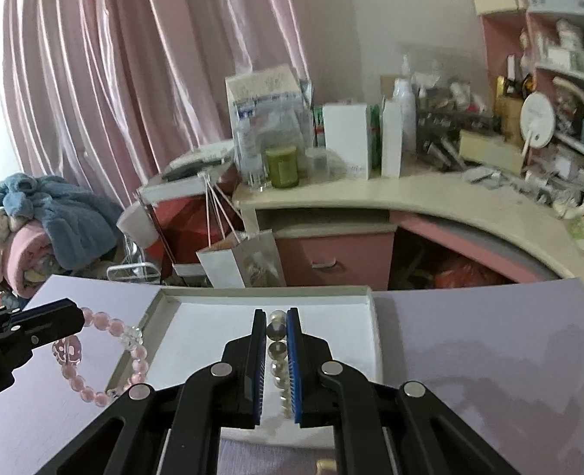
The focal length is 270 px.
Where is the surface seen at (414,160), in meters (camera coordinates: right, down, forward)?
(0.371, -0.235, 0.726)

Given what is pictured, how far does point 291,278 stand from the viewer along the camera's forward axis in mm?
755

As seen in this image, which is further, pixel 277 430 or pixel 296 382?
pixel 277 430

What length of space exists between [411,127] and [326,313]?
2.204 ft

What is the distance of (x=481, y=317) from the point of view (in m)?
0.263

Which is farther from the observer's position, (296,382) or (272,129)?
(272,129)

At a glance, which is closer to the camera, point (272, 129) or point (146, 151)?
point (272, 129)

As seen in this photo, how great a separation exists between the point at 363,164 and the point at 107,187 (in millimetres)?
1085

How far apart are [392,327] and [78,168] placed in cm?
141.7

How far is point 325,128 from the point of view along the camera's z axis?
612 mm

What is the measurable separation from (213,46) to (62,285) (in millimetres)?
873

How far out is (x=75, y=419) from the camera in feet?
0.633

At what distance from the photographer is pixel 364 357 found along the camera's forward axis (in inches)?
10.06

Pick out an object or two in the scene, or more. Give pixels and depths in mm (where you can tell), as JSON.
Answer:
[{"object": "clear pearly bead bracelet", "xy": [277, 358]}, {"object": "pink bracelet", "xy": [103, 358]}, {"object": "lilac table", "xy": [492, 358], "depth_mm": 214}]

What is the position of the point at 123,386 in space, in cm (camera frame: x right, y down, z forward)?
(-20.0, 17.7, 23.4)

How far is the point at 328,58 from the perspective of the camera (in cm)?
75.0

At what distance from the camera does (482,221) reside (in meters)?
0.452

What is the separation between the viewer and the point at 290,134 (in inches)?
24.82
